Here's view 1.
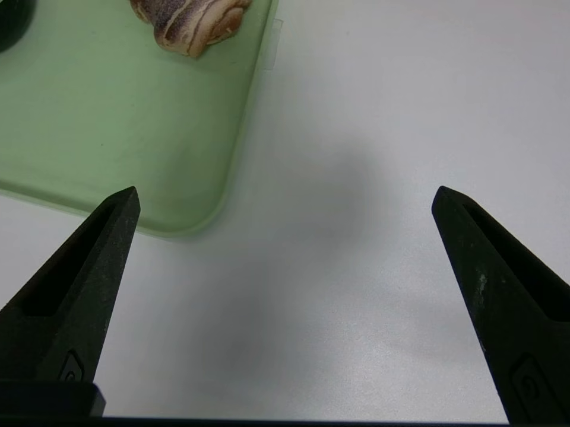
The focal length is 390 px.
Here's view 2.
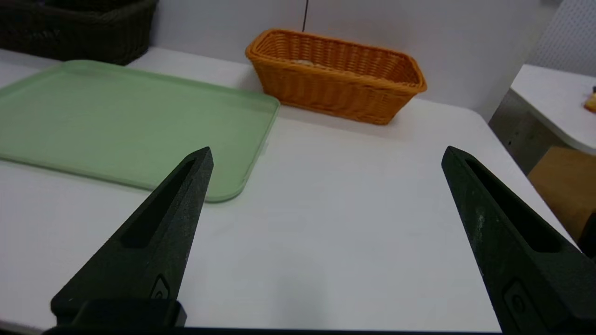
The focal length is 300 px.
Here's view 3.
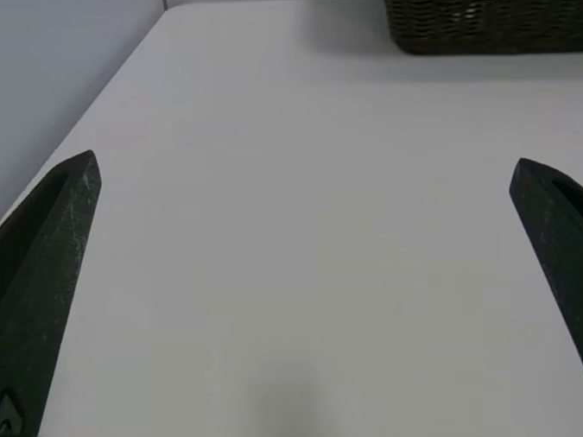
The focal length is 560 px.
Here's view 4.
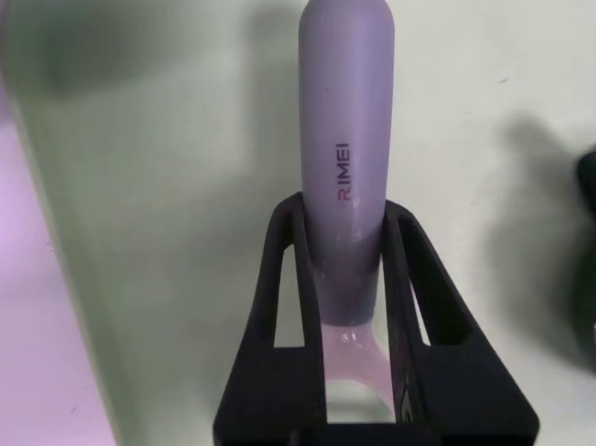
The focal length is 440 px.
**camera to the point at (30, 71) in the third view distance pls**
Roughly 37.8 centimetres from the viewpoint.

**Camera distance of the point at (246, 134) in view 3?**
It's 39.6 centimetres away.

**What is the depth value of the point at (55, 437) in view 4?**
The camera is 16.4 centimetres from the point at (55, 437) in view 4.

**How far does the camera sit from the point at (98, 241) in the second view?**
I'd say 27.0 centimetres.

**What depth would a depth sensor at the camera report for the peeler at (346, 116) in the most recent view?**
Somewhere near 12.4 centimetres.

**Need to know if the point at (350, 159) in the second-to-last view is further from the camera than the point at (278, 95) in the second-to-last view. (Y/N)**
N

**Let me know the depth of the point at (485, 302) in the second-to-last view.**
The point at (485, 302) in the second-to-last view sits about 26.8 centimetres away.

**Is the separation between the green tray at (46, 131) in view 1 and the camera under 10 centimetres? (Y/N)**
N

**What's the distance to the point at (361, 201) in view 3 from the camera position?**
Estimated at 33.0 centimetres.

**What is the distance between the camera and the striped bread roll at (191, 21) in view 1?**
19.5 centimetres, roughly.

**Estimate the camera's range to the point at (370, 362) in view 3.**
That's 24.7 centimetres.

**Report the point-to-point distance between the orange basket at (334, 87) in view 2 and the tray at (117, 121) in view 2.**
Just about 32.2 centimetres.

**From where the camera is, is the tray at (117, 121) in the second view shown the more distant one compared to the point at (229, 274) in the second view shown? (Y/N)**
Y

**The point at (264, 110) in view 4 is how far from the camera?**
Maybe 15.1 centimetres.

